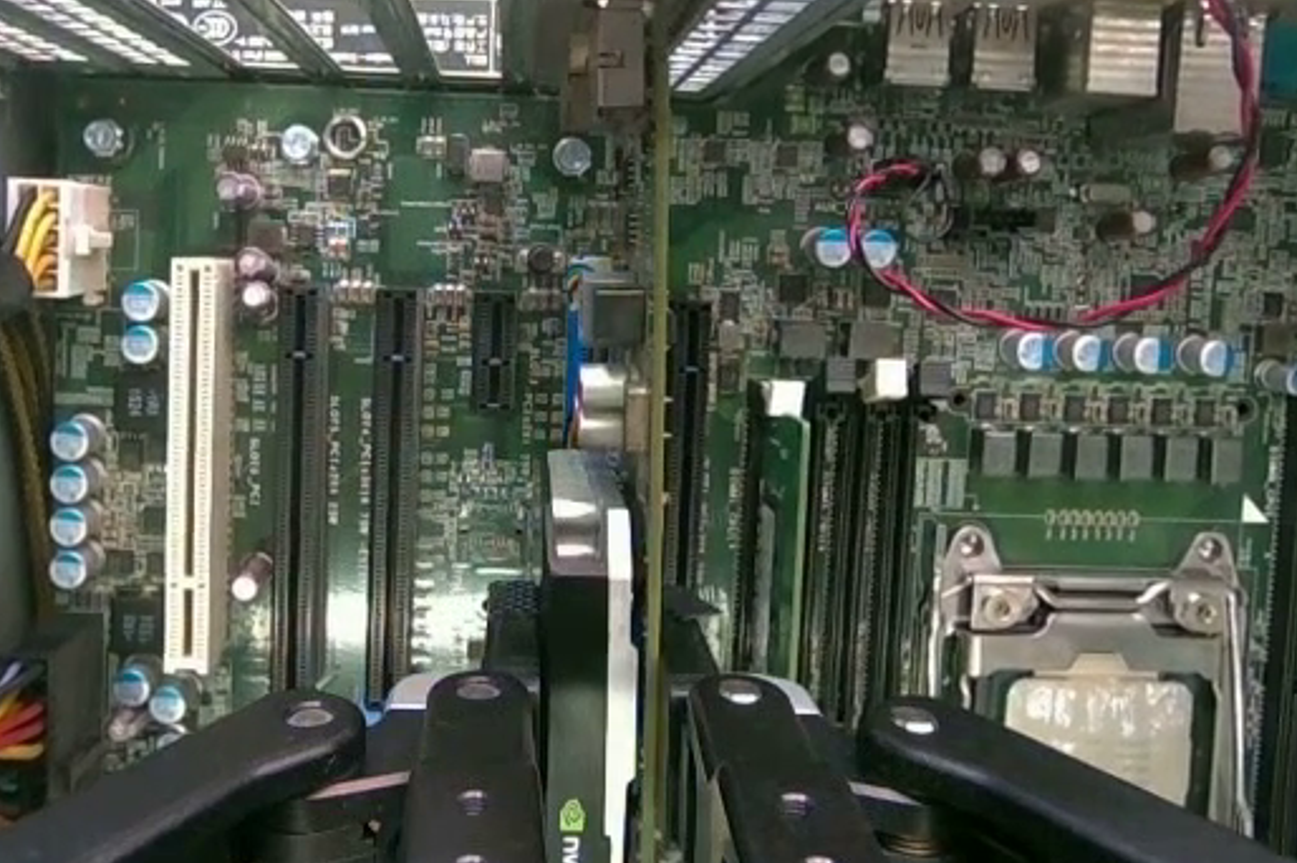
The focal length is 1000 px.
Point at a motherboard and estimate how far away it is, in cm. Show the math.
Pixel: (1020, 523)
Endpoints: (59, 356), (1288, 430)
Apparent span = sqrt((1288 - 59)^2 + (430 - 356)^2) = 1231 px
Real span ≈ 27.5 cm
Distance from the camera = focal length * real span / apparent span = 1000 * 27.5 / 1231 = 22.3 cm
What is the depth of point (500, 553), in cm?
21.9
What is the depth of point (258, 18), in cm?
15.8
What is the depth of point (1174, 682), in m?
0.22
